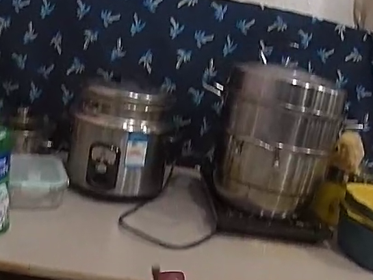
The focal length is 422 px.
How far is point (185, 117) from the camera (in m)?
1.213
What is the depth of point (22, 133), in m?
1.046
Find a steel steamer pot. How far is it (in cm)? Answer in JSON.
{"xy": [280, 151], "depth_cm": 84.6}
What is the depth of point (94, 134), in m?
0.910
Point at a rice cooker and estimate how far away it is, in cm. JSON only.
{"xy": [120, 147], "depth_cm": 91.3}
